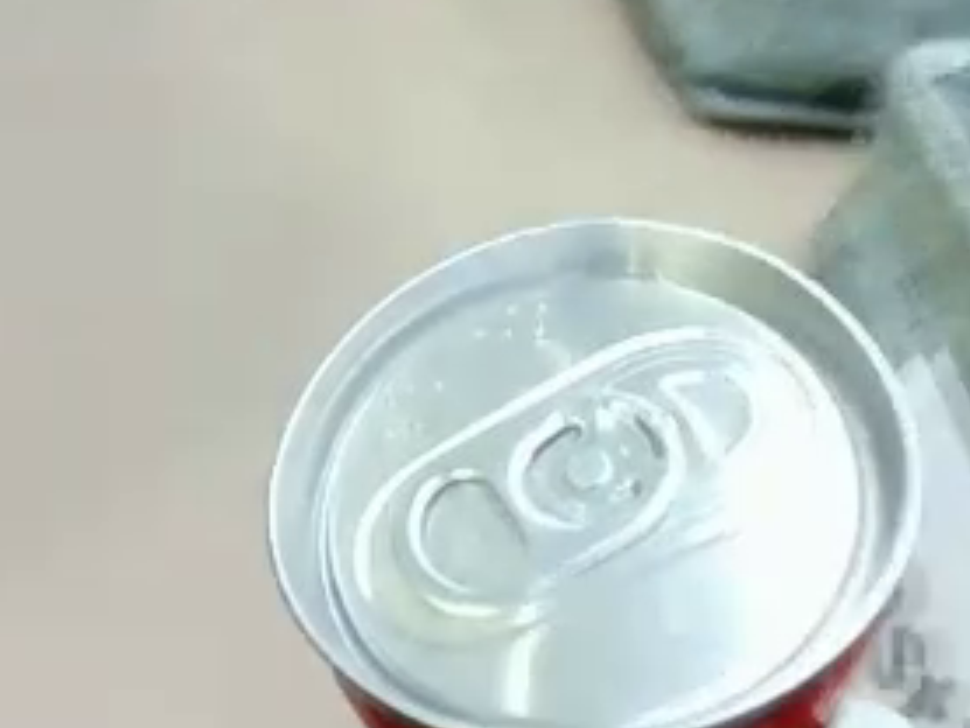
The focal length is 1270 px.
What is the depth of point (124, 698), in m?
0.276
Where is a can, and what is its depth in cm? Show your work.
Location: (593, 509)
Opposite edges: (359, 710), (887, 365)
Span in pixels = √((887 − 359)² + (710 − 365)²) = 631 px
Actual span ≈ 4.5 cm
Depth = focal length × actual span ÷ span in pixels = 1270 × 4.5 ÷ 631 = 9.1 cm
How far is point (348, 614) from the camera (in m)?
0.086
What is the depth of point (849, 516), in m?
0.083
